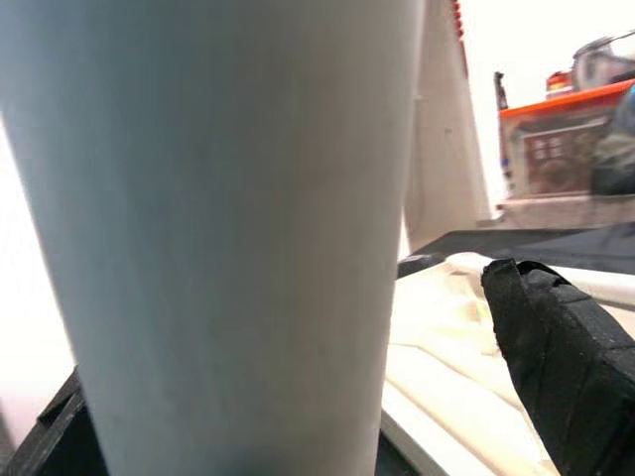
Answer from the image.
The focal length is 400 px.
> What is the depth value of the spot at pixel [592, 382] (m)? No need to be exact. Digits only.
0.06
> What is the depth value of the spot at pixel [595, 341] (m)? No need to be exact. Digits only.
0.07
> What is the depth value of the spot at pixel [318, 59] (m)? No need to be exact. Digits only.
0.03
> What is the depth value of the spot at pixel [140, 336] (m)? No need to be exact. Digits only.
0.04
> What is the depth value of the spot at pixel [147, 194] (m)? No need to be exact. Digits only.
0.04
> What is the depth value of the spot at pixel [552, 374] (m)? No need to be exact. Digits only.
0.07
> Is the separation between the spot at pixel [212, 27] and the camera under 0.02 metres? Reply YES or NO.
NO
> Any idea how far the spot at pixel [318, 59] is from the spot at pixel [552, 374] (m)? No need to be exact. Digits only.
0.07
